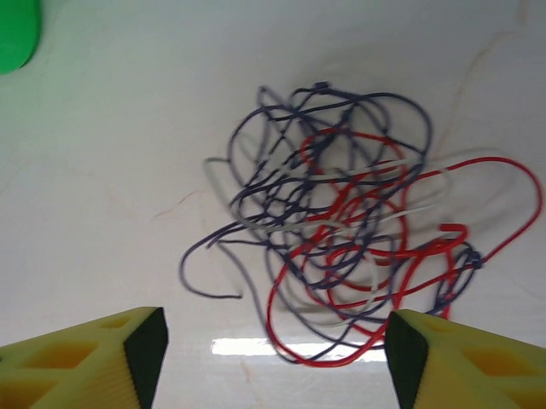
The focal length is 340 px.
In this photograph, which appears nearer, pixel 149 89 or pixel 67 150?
pixel 149 89

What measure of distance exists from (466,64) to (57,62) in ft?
0.846

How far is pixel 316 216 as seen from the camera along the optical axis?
17.7 centimetres

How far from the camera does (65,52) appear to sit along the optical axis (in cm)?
23.3

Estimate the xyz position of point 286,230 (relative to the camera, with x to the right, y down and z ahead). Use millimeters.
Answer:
(8, 14, 183)

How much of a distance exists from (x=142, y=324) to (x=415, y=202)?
132mm

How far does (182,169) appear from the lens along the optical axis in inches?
8.09

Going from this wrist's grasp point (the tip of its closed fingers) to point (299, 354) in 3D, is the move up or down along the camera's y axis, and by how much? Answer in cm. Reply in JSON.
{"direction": "down", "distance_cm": 5.0}

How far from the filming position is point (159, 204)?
213 mm

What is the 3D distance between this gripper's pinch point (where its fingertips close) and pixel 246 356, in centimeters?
12.0

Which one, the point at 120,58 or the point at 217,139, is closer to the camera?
the point at 217,139

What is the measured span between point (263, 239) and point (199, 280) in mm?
51

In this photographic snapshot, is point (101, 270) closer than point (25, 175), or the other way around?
point (101, 270)

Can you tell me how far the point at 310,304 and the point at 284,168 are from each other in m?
0.075

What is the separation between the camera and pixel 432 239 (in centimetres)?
15.8

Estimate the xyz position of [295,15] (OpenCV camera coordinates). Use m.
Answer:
(0.013, -0.099, 0.174)

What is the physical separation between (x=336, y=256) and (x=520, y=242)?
8.2 centimetres

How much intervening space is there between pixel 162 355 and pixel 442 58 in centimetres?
16.5

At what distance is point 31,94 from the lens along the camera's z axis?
248 mm

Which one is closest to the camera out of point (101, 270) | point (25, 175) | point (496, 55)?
point (496, 55)

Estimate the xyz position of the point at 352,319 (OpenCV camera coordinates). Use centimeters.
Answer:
(4.2, 6.0, 17.4)

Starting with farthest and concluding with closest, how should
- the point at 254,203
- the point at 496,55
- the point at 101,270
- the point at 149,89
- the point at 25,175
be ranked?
the point at 25,175 → the point at 101,270 → the point at 149,89 → the point at 254,203 → the point at 496,55

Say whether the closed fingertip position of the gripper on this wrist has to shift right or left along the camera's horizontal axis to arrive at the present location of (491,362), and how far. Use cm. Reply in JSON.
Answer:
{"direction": "right", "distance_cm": 4.5}

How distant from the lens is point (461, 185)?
0.153 meters

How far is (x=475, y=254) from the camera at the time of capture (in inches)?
5.94

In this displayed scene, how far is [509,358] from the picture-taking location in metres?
0.067

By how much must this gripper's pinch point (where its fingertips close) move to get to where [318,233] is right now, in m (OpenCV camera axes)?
(0.024, -0.019, 0.083)
